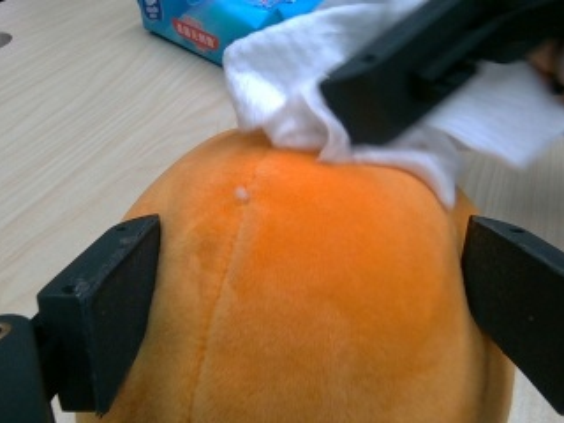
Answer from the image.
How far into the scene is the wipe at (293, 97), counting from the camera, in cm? Close to 9.2 centimetres.
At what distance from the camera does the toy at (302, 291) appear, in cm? Somewhere near 7.4 centimetres.
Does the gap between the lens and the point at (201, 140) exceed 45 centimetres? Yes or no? No
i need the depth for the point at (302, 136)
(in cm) It's roughly 9.7 centimetres from the lens.
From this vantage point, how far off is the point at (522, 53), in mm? That's 93 millimetres.
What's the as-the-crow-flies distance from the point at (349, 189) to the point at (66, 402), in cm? About 6.5 centimetres, straight-line.
